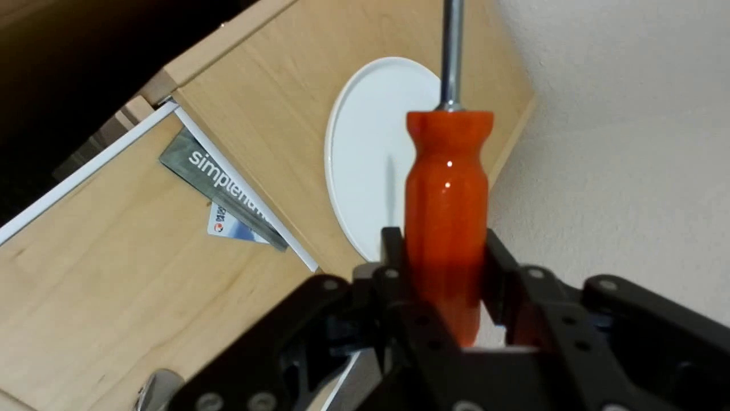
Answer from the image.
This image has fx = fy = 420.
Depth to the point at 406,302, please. Around 0.104 m.
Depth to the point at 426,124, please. Around 0.142 m.
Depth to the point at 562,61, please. Around 0.684 m.
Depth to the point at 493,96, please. Around 0.637 m.
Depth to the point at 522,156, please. Around 0.792 m.
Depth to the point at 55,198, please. Around 0.310 m.
